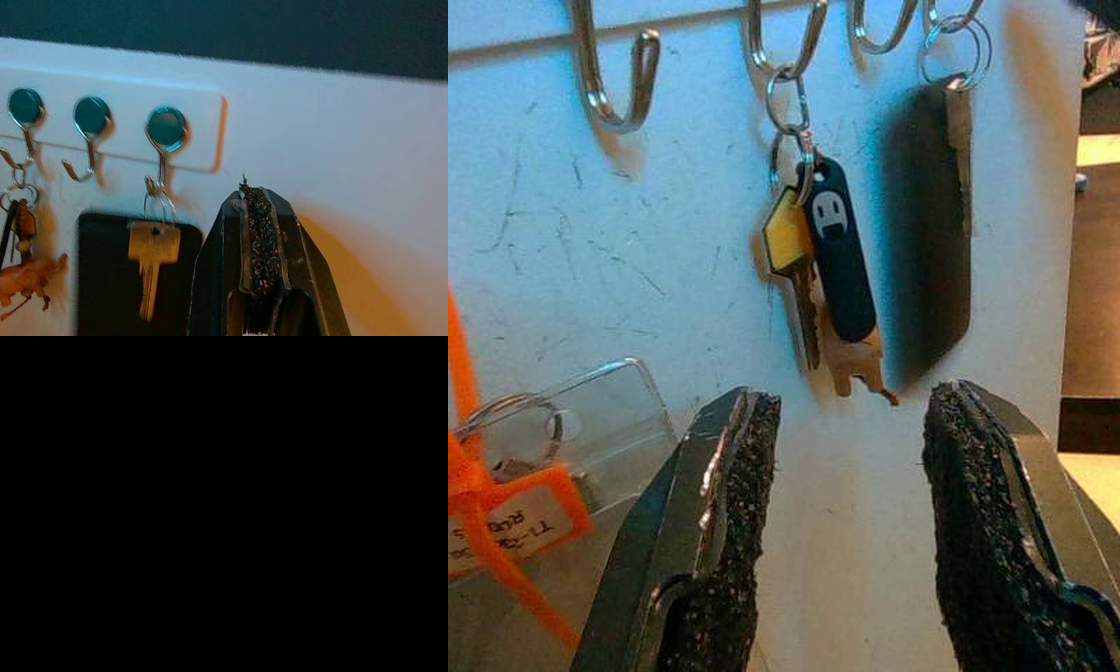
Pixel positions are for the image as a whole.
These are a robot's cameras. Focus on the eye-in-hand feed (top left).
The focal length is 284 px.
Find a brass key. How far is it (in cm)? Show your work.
Position in the image: (152, 259)
Opposite edges: (150, 321), (155, 222)
Apparent span = √((155 − 150)² + (321 − 222)²) = 99 px
Actual span ≈ 5.0 cm
Distance = focal length × actual span / apparent span = 284 × 5.0 / 99 = 14.3 cm
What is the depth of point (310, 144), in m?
0.127
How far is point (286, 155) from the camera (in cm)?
12.9
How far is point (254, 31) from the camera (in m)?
0.132
